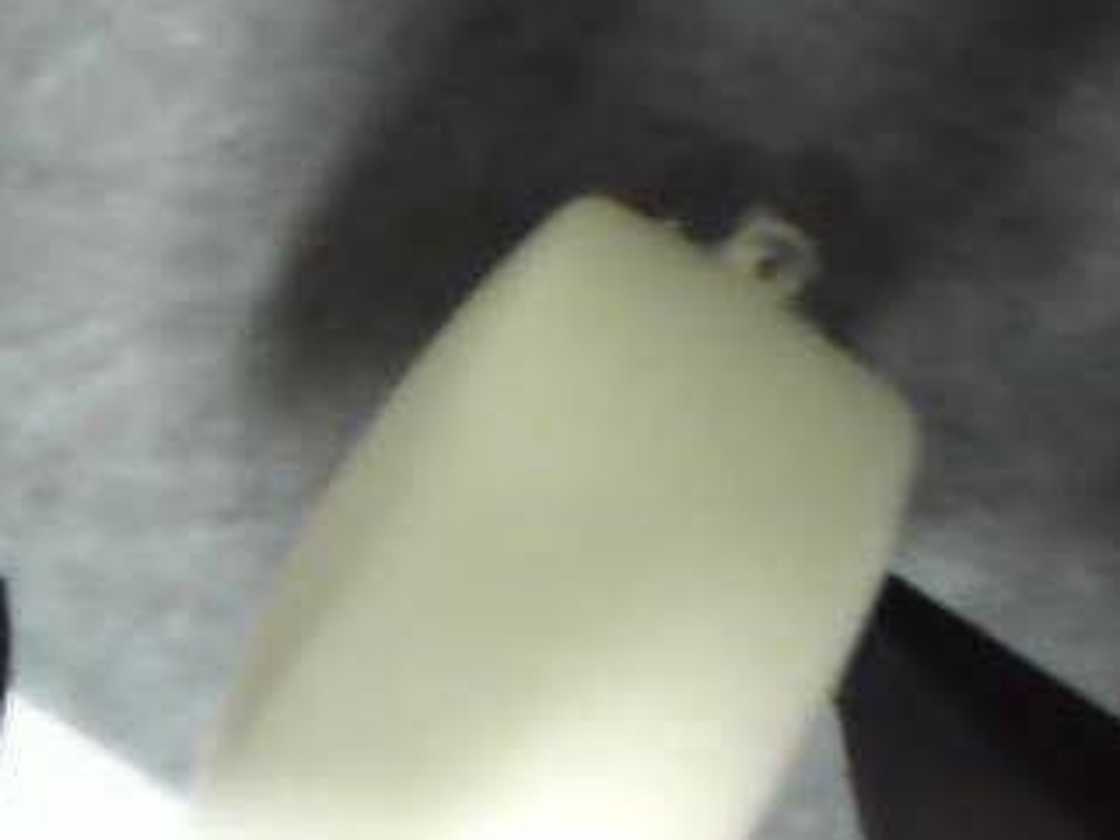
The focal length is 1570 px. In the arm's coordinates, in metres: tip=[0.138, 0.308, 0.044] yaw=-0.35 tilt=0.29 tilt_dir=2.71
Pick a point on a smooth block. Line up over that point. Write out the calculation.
Smooth block: at (568, 603)
Where the gripper would land: (425, 619)
Offset right in the image ≈ 0.014 m
Offset up in the image ≈ 0.016 m
Image right, in the arm's axes = (cos(yaw), sin(yaw)) = (cos(-0.35), sin(-0.35)) = (0.939, -0.343)
Image up, in the arm's axes = (-sin(yaw), cos(yaw)) = (0.343, 0.939)
Move = offset right × image right + offset up × image up = 0.014 × (0.939, -0.343) + 0.016 × (0.343, 0.939) = (0.019, 0.010) m
New position = tip + move = (0.138, 0.308) + (0.019, 0.010) = (0.157, 0.318) m
Length of the move = √(0.019² + 0.010²) = 0.021 m
Lined up before the move (within 0.02 m)? 0.021 ≥ 0.02, so no
